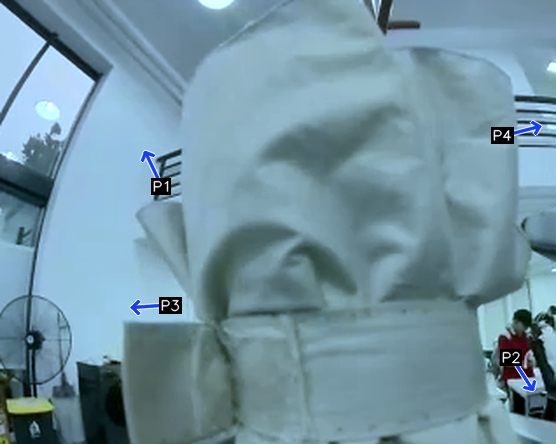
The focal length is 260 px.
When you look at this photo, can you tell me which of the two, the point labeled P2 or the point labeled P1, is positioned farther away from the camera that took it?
The point labeled P1.
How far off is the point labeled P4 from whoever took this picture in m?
About 1.93 m.
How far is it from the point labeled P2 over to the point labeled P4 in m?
About 2.67 m.
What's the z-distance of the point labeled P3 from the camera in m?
About 3.18 m.
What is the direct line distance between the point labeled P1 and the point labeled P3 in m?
About 2.01 m.
